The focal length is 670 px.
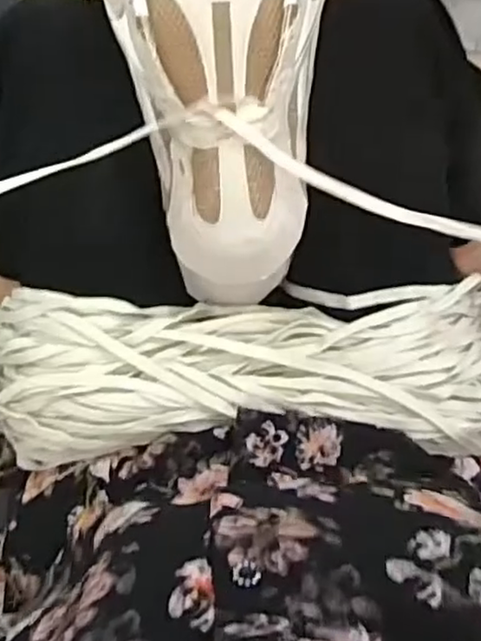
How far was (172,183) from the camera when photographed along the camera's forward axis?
1.458 ft

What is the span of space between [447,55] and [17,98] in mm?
290

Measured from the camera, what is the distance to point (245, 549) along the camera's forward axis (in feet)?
0.952

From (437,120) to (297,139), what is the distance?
9.8 centimetres

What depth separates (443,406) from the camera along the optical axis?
1.432ft

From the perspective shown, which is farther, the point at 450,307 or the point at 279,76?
the point at 450,307

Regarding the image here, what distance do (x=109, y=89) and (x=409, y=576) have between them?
1.131ft

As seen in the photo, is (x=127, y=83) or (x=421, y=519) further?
(x=127, y=83)

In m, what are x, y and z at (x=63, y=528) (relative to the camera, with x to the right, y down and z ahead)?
(-0.117, 0.138, 0.450)

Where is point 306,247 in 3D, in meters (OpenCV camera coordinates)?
(0.051, -0.057, 0.510)

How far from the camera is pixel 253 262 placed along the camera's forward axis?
0.430 m

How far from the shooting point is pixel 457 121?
0.480 m

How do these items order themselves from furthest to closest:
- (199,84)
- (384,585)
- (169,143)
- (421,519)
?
(169,143) → (199,84) → (421,519) → (384,585)

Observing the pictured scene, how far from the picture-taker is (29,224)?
1.546 feet

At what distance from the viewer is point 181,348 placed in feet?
1.487

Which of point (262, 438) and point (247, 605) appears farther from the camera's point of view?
point (262, 438)

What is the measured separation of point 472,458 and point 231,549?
9.92 inches

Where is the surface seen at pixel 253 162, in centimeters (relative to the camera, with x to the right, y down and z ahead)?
(0.8, -9.9, 41.2)

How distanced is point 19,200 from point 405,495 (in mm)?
330

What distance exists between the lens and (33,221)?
0.467m

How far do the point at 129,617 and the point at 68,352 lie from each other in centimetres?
21.2

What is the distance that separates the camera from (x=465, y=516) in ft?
1.065

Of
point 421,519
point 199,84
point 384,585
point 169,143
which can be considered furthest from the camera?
point 169,143
